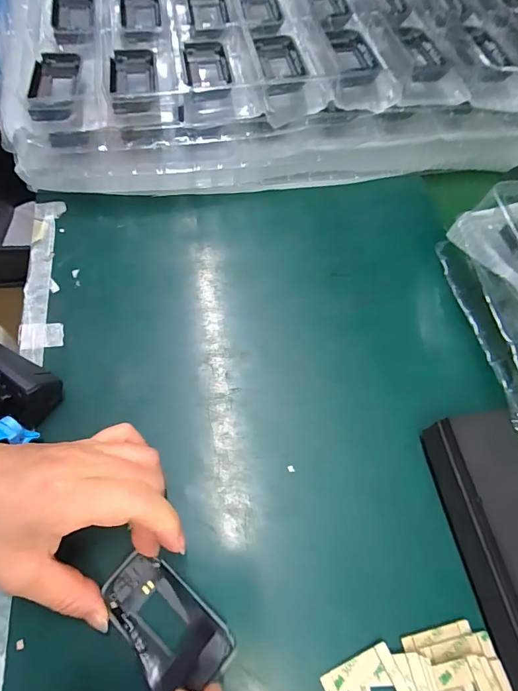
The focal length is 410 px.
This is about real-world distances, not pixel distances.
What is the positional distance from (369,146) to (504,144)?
133 millimetres

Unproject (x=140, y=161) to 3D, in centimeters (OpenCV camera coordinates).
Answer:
(-10.0, -15.3, 34.7)

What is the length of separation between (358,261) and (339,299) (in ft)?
0.14

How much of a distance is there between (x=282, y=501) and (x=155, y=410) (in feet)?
0.34

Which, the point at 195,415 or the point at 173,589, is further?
the point at 195,415

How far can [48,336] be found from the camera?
29.9cm

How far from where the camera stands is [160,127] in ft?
1.10

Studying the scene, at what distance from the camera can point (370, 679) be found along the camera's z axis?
0.21 m

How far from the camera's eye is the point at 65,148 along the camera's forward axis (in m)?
0.32

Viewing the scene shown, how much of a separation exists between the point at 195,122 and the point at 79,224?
0.13 metres

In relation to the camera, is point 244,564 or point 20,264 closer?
point 244,564

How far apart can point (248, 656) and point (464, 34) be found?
531 millimetres

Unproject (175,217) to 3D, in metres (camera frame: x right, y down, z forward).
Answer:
(-0.077, -0.116, 0.378)

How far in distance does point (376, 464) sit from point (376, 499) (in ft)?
0.07

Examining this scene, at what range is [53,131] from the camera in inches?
12.46

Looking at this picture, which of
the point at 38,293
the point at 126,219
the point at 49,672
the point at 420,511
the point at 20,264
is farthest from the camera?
the point at 20,264

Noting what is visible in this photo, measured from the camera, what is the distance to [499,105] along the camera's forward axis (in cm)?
37.8

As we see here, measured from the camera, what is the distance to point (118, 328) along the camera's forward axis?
1.008ft

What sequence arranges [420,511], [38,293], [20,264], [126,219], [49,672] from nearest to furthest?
[49,672], [420,511], [38,293], [126,219], [20,264]

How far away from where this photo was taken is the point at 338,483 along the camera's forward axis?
0.26 meters

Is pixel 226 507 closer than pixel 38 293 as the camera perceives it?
Yes

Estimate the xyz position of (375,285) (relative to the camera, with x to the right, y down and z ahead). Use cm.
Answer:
(9.5, -4.8, 34.9)

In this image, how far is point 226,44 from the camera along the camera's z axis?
37.9 centimetres
